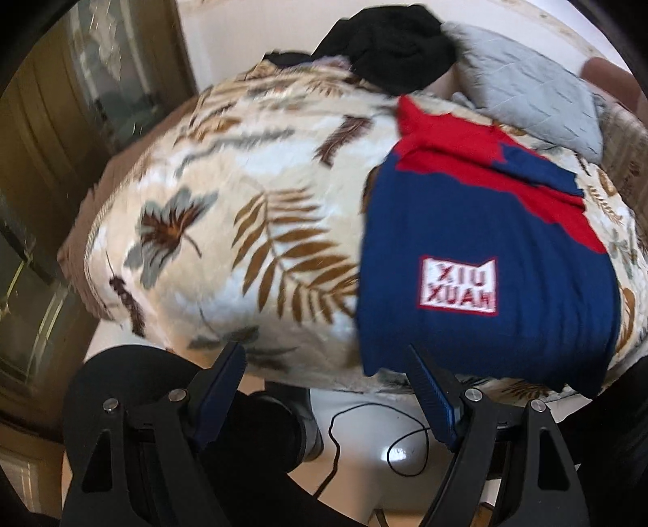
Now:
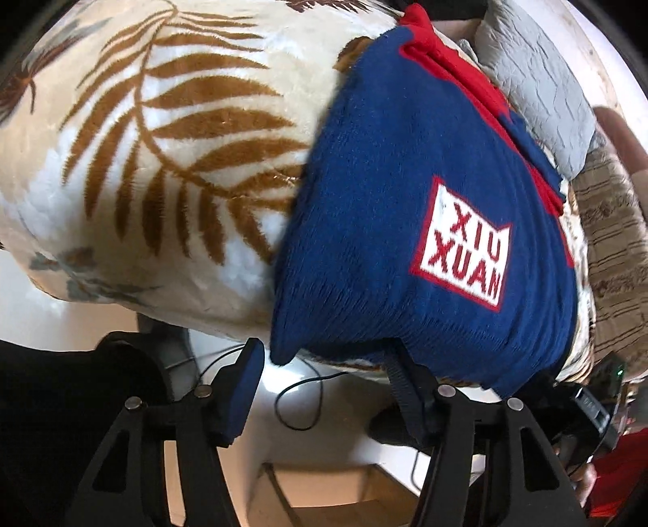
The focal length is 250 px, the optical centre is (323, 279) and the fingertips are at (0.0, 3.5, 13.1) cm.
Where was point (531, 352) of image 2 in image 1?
[557, 340]
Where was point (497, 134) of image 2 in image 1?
[482, 187]
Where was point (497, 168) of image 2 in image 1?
[480, 218]
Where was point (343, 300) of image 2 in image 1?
[388, 330]
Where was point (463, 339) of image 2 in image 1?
[478, 339]
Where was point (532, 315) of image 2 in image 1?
[541, 310]
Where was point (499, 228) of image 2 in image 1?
[480, 264]
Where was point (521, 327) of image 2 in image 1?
[525, 321]
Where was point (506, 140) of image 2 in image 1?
[496, 184]
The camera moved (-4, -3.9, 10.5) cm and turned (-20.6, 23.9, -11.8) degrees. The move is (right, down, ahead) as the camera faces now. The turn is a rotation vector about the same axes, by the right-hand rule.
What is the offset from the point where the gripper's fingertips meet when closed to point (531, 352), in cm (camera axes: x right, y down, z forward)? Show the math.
Match in image 1: (557, 340)
Lens distortion: significant, but it mostly cancels in the depth
With the camera's turn undone = (557, 340) rotated by (20.6, -23.9, 11.8) degrees = (401, 271)
Disparity in x = 401 - 531 = -130 px
Pixels from centre = 401 - 323 = 78 px
Depth = (focal length * move right - pixels from centre * move ahead) / disparity = (250 * (-4) - 78 * 10.5) / (-130) = (-1000 - 819) / (-130) = -1819 / (-130) = 14.0 cm
Right of the camera ~ 16.6 cm
Down from the camera ~ 5.8 cm
From the fingertips = (right, down, depth) - fingertips = (16.6, 5.8, 14.0) - (0.0, 3.5, 13.1) = (16.6, 2.3, 0.9) cm
Between the fingers? no
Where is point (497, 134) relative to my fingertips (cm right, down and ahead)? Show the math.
Match in image 1: (482, 187)
Lens distortion: too large to triangulate
Depth by eye ~ 15.7 cm
Right of the camera ~ 16.0 cm
Down from the camera ~ -13.2 cm
From the fingertips = (right, down, depth) - fingertips = (16.0, -13.2, 15.7) - (0.0, 3.5, 13.1) = (16.0, -16.7, 2.6) cm
Between the fingers? no
